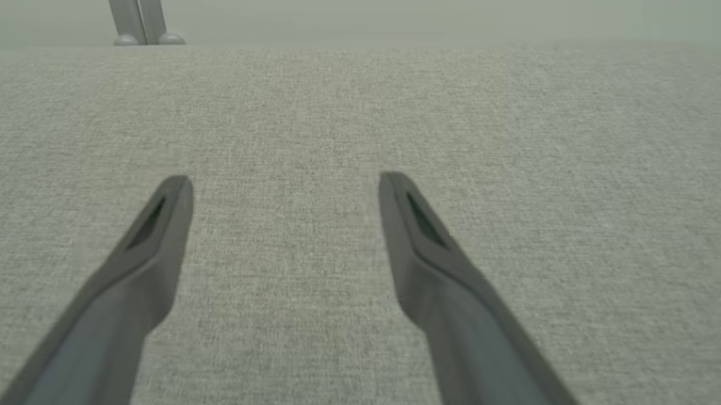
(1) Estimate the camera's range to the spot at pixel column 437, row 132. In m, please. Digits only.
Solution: 0.25
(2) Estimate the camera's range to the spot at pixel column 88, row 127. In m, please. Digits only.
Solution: 0.22
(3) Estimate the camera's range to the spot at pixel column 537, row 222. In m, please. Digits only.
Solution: 0.20
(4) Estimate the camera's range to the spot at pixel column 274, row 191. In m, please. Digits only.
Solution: 0.20
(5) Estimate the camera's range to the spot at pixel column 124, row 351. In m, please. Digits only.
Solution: 0.07
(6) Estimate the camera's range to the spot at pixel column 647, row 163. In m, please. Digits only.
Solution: 0.24
